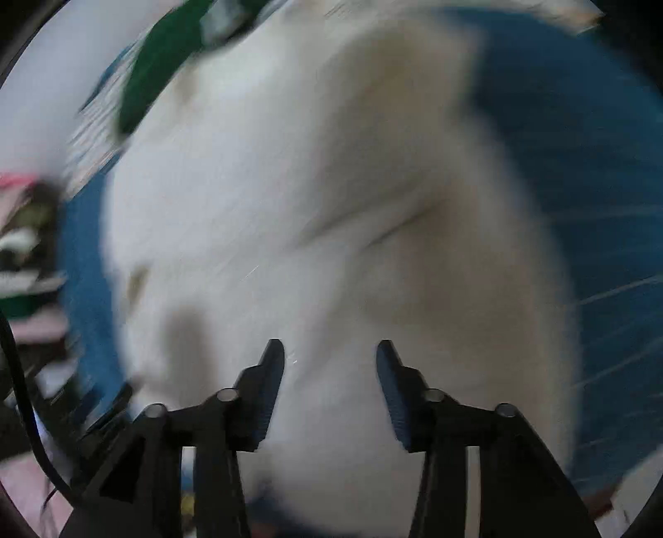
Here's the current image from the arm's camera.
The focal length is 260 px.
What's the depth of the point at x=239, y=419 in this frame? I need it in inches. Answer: 2.8 in from the camera.
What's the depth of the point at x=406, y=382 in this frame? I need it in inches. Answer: 3.4 in from the camera.
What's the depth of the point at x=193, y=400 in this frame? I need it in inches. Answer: 8.8 in from the camera.
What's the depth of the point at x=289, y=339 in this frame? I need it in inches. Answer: 7.5 in from the camera.
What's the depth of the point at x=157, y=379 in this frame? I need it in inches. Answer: 9.6 in from the camera.
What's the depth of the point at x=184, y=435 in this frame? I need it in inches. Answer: 2.4 in from the camera.
